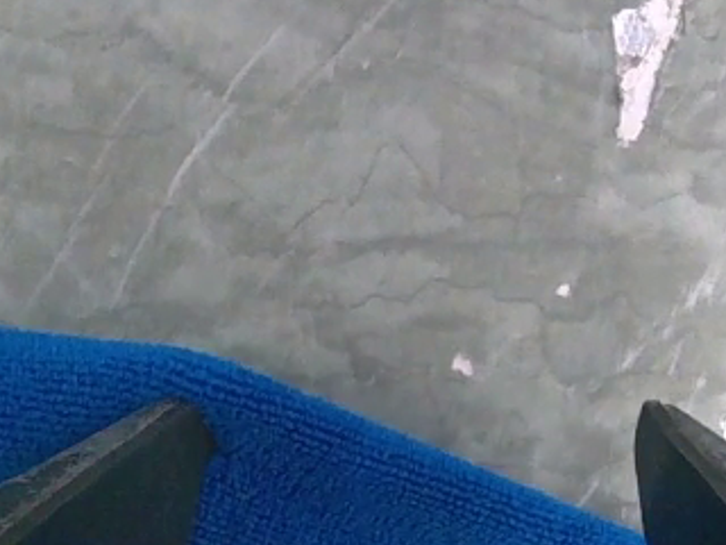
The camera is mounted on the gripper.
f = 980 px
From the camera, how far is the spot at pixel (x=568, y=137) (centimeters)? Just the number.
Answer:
17.1
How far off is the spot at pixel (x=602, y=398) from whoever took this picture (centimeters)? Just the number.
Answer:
17.7
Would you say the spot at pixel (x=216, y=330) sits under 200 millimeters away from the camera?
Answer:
yes
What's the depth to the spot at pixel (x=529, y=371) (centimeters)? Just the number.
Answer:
17.2
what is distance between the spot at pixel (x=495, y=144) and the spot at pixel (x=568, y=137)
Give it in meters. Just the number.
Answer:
0.014
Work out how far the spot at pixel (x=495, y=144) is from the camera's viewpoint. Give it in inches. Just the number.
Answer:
6.6
